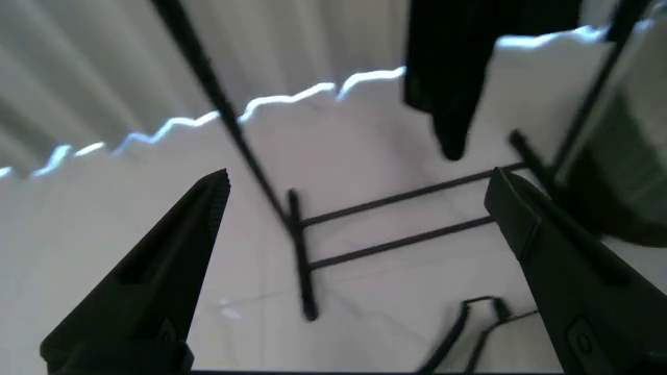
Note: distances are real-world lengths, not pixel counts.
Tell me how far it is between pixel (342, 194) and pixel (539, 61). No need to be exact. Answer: approx. 90 cm
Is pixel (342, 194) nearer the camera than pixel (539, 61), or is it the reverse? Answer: pixel (342, 194)
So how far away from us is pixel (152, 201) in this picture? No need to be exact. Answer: approx. 116 cm
